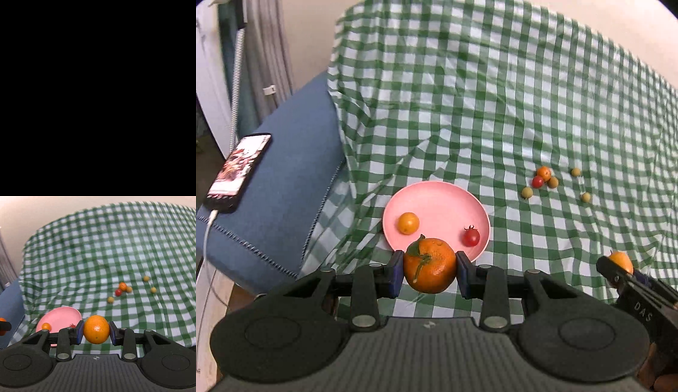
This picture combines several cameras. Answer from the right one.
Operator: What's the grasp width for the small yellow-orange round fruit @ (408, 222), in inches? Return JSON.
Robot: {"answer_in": 1.6}
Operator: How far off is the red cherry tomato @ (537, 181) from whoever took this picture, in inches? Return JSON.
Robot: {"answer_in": 20.1}
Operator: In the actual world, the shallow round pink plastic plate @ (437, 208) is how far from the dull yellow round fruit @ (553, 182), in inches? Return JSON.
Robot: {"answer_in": 12.6}
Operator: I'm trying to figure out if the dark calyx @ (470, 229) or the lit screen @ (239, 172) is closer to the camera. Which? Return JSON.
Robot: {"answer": "lit screen"}
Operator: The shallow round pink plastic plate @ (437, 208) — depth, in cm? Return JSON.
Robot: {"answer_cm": 44.8}
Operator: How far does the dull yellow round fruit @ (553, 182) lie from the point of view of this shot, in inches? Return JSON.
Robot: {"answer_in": 20.4}
